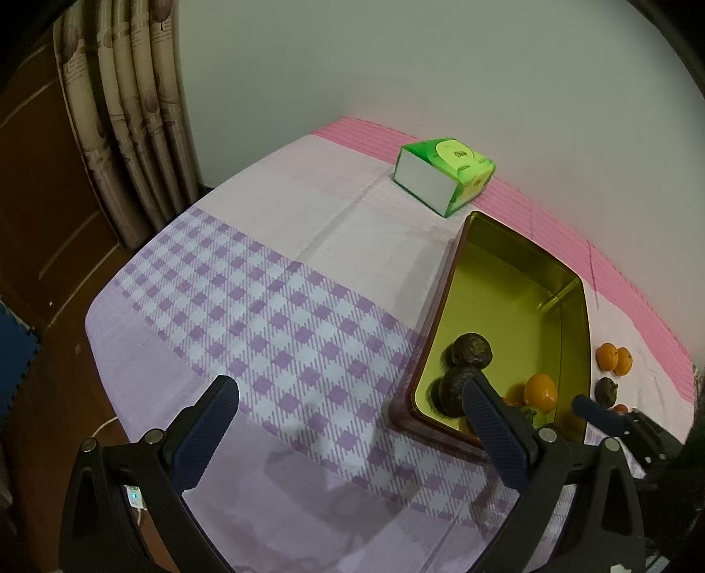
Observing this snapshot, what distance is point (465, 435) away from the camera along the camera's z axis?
0.484 feet

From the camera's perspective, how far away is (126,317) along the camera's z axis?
199 mm

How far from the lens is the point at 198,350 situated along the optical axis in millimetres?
199

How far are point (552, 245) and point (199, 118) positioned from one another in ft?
3.522

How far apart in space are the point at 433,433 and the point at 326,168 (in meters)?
0.352

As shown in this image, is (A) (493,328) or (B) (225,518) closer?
(B) (225,518)

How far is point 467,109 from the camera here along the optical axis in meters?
0.369

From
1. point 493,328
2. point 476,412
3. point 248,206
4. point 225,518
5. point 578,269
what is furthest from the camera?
point 578,269

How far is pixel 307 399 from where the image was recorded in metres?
0.193

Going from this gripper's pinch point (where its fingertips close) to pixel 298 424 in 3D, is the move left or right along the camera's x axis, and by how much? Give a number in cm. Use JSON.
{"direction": "left", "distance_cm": 3.8}

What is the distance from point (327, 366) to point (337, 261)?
0.107 meters

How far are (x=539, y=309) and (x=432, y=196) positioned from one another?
0.646ft

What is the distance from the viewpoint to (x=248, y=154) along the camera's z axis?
2.373 ft

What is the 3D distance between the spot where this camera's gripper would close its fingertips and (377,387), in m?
0.086

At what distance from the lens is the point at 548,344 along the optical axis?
0.248 meters

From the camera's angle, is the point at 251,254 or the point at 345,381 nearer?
the point at 345,381

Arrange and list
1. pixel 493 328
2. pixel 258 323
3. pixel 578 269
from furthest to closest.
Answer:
pixel 578 269, pixel 493 328, pixel 258 323

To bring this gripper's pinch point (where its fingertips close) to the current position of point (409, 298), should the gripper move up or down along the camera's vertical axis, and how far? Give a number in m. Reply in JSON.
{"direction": "up", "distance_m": 0.037}

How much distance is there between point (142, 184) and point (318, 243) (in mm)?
881

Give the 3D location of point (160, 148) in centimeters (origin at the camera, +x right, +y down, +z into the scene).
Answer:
(-67.2, -53.6, 66.5)

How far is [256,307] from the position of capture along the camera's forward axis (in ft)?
0.748

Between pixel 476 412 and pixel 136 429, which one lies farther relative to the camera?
pixel 136 429

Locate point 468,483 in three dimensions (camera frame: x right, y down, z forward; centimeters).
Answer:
(9.5, 14.9, 16.9)

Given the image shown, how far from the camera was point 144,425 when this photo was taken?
15.5 cm

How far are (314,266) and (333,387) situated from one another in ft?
0.382

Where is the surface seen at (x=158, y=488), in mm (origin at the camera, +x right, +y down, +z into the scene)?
(-47, 46, 42)

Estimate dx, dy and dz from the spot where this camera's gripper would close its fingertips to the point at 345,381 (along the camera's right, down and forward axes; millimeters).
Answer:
(-4, 28, 75)
